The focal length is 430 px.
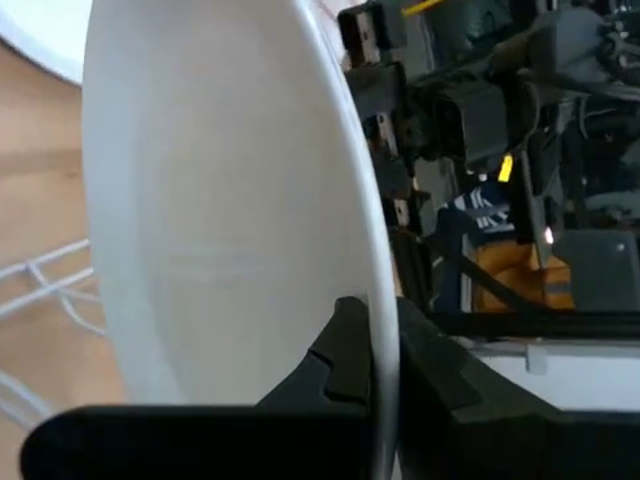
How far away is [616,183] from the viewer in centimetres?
353.3

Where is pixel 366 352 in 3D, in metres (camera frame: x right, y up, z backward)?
(0.008, -0.020, -0.075)

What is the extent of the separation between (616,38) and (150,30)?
32.1 cm

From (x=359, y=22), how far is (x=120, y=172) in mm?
209

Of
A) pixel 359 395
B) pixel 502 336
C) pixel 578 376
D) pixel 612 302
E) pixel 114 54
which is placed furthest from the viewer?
pixel 578 376

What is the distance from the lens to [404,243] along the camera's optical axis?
834 mm

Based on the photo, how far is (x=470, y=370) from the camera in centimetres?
6.7

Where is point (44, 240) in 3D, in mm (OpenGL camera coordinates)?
(-209, -1, -326)

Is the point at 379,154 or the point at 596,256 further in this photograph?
the point at 596,256

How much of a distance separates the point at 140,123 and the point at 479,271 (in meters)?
0.697

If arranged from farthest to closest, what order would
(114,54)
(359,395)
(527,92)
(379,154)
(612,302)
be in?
(612,302) > (379,154) > (527,92) > (114,54) > (359,395)

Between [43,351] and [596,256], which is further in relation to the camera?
[596,256]

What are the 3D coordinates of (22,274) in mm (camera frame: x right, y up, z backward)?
(-216, -25, -311)

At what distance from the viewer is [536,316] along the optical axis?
70.3cm

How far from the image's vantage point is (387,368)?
0.078m

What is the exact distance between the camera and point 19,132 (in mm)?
318

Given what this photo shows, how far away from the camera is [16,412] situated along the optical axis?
11.84 inches

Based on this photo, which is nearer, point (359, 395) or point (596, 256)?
point (359, 395)

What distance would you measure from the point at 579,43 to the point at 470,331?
1.869 ft

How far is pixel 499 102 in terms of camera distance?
29.2 cm

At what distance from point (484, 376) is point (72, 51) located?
1.296 ft

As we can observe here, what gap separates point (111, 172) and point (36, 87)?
0.679ft

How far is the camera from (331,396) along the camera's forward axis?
0.060 m
